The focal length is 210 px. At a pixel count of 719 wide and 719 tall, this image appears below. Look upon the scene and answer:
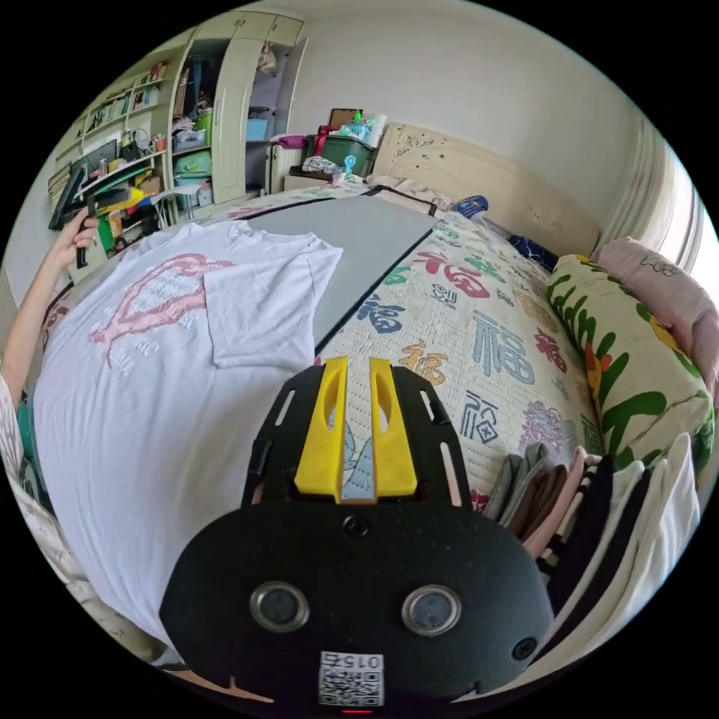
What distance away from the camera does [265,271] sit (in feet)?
1.310

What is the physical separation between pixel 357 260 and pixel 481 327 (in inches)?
13.96

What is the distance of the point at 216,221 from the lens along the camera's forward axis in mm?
626

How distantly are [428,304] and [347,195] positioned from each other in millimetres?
1286

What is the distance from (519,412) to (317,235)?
27.50 inches

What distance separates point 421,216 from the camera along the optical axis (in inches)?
42.29

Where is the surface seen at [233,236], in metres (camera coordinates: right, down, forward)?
(-0.381, -0.385, 0.496)

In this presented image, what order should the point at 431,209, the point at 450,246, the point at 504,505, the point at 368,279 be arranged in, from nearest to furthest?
1. the point at 504,505
2. the point at 368,279
3. the point at 450,246
4. the point at 431,209

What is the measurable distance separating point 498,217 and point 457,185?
52.0cm

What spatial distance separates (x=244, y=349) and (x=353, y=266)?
33.9 centimetres

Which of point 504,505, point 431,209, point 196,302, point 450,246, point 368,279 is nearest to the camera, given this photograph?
point 504,505

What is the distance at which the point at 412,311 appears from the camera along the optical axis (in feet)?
1.427

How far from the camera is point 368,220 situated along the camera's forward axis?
776mm

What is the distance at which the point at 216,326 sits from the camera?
0.968ft

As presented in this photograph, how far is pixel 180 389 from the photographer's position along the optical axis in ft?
0.731

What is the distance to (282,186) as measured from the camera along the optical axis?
1894 mm

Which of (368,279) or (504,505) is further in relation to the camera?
(368,279)

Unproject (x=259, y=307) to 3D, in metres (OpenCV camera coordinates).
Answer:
(-0.174, -0.099, 0.331)

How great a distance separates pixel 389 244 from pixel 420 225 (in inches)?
18.47

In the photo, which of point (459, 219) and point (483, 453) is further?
point (459, 219)

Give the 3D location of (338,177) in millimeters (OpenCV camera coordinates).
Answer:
(-203, -1724, 1486)

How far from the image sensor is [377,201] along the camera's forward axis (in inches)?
44.30

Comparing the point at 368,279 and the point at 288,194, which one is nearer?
the point at 368,279
